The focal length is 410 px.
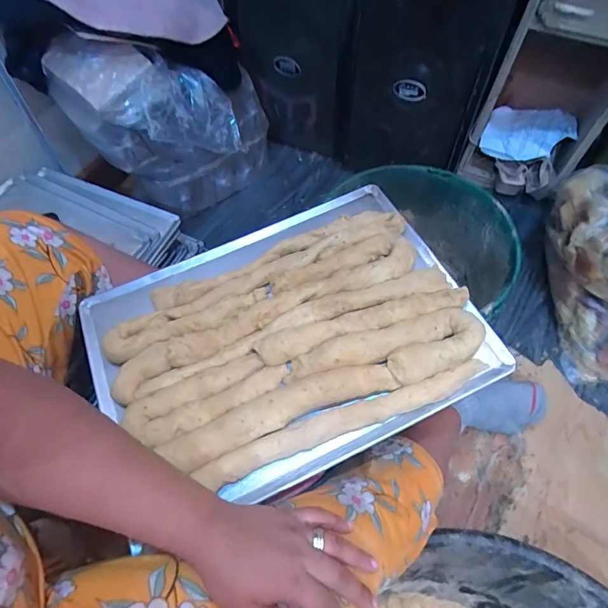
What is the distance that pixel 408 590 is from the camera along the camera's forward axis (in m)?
0.591

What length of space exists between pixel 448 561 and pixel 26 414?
0.543 metres

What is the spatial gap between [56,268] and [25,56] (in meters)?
0.451

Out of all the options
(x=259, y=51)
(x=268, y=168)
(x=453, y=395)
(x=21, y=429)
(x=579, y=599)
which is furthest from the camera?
(x=268, y=168)

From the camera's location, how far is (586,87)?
101.9 cm

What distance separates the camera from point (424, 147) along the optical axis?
2.888ft

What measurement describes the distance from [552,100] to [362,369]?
3.384ft

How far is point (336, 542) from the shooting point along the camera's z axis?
1.167 ft

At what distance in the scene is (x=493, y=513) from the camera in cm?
66.8

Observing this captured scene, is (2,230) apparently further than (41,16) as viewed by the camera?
No

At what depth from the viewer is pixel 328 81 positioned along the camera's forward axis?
3.026 feet

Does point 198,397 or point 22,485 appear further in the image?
point 198,397

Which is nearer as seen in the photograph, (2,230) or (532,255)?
(2,230)

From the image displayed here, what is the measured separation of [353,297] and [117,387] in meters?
0.291

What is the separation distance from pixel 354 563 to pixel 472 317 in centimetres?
28.3

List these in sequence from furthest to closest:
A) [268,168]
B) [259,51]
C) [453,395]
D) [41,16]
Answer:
[268,168] → [259,51] → [41,16] → [453,395]

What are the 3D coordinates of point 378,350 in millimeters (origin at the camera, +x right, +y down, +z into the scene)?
(84, 53, 458)

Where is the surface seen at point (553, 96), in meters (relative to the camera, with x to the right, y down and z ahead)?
(0.640, -0.533, 1.042)

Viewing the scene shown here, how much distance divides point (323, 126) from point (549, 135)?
534 millimetres

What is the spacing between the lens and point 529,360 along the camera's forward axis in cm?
80.5

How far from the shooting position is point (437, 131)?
0.850m

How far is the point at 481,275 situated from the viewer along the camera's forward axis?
2.172ft

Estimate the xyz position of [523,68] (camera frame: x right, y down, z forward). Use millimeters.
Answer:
(525, -563, 970)
